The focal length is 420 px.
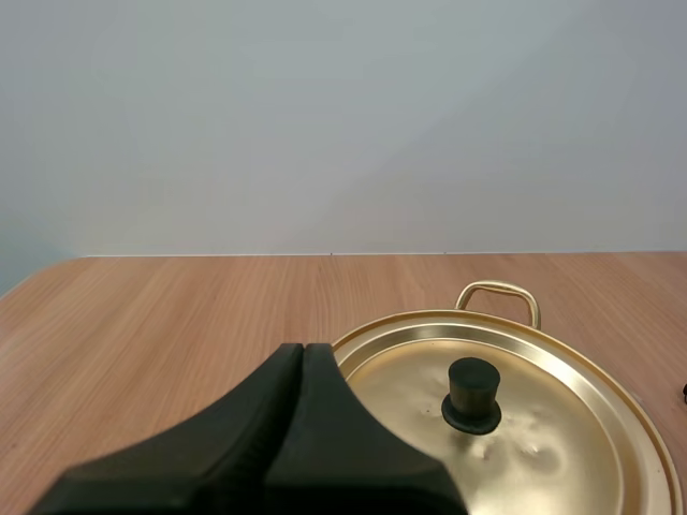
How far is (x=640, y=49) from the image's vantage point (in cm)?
40.7

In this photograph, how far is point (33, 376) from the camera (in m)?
0.325

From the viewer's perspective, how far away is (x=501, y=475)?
0.170 meters

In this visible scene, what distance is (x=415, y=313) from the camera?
0.881 ft

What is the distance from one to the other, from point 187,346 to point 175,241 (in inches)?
7.11

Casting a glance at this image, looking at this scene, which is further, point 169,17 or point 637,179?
point 637,179

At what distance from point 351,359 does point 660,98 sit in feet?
1.431

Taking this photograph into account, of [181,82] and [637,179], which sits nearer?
[181,82]

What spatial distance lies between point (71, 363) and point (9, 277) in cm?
27.0

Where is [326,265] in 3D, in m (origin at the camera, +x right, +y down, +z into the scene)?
(-0.028, 0.010, 0.483)

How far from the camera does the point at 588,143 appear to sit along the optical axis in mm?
449

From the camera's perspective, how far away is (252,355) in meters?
0.346

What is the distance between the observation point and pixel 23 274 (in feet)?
1.681

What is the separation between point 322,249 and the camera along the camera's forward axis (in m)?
0.503

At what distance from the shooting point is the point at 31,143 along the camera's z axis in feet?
1.433

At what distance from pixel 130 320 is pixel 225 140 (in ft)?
0.670

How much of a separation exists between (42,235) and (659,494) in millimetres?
597

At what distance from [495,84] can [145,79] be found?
349mm

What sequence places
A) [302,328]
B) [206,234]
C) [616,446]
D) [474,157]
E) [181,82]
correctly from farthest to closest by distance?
1. [206,234]
2. [474,157]
3. [181,82]
4. [302,328]
5. [616,446]

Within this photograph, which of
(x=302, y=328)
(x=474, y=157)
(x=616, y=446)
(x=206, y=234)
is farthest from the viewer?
(x=206, y=234)

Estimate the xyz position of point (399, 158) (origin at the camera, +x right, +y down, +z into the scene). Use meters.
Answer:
(0.053, -0.107, 0.453)

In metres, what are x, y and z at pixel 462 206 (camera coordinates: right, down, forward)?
(0.127, -0.058, 0.480)

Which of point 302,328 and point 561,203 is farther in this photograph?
point 561,203
